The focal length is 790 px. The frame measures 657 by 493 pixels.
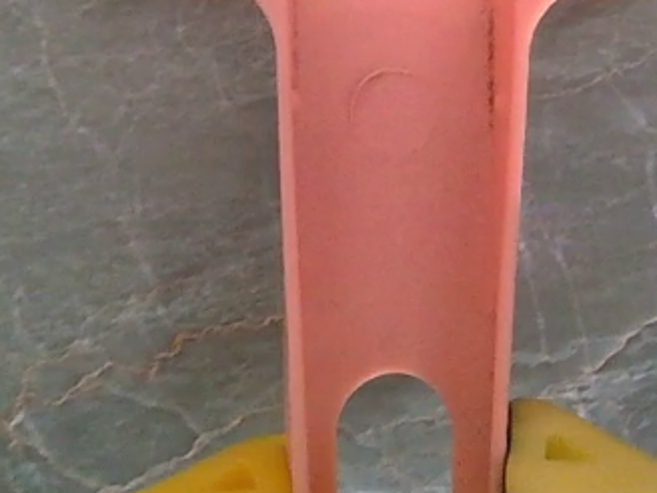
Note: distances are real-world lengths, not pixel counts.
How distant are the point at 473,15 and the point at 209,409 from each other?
2.87 inches

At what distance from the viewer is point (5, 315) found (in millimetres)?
121

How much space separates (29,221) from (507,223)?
72mm

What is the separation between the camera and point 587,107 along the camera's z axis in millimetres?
115

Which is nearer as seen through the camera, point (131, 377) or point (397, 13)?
point (397, 13)

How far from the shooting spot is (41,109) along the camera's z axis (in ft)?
0.377

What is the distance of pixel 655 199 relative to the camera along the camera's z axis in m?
0.118

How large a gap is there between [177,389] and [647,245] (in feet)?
0.248

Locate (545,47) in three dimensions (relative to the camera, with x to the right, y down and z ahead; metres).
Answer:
(0.032, -0.030, 0.113)

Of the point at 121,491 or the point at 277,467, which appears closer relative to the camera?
the point at 277,467

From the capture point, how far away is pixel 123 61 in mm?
114

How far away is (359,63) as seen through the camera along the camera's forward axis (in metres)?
0.086

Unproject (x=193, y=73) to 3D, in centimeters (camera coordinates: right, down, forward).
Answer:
(-1.9, -2.5, 11.4)

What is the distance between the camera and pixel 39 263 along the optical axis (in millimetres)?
120

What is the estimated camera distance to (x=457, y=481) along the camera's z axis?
0.292 feet

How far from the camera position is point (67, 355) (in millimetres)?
123

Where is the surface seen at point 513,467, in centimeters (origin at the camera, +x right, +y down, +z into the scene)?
(1.8, 2.1, 7.7)

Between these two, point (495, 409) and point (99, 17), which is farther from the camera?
point (99, 17)

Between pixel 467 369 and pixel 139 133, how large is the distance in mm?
59

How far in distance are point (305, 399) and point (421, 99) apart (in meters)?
0.035
